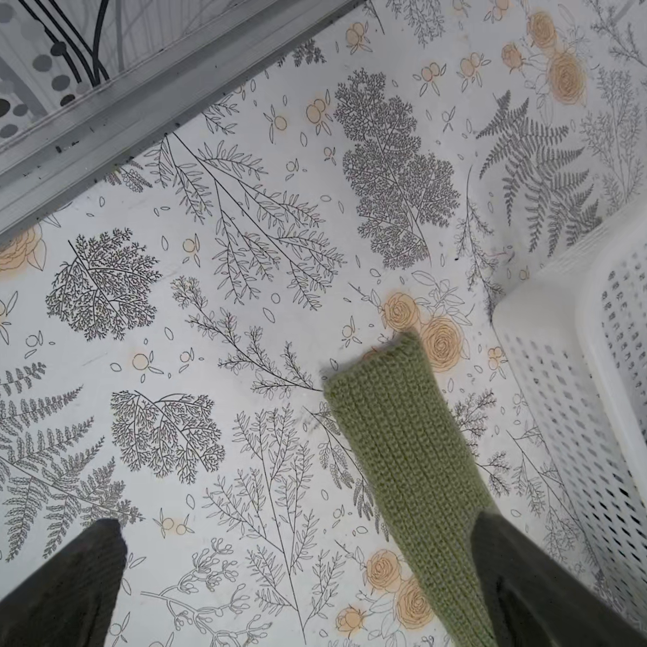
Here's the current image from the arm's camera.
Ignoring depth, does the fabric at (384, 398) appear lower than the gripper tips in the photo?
No.
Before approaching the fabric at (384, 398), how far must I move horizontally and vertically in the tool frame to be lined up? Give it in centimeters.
Move the gripper 6.5 centimeters to the right and 7.2 centimeters down.
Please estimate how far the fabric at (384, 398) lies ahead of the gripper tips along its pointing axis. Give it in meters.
The fabric at (384, 398) is 0.145 meters ahead.
